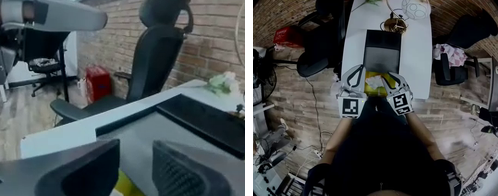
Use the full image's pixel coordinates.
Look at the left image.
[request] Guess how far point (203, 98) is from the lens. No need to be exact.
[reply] 50cm
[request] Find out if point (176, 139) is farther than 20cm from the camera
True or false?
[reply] true
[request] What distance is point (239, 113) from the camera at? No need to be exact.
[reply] 35cm
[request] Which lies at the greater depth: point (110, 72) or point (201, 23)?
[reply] point (110, 72)
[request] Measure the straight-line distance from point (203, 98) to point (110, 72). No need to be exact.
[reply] 114cm
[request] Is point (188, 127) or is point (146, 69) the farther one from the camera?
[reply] point (146, 69)
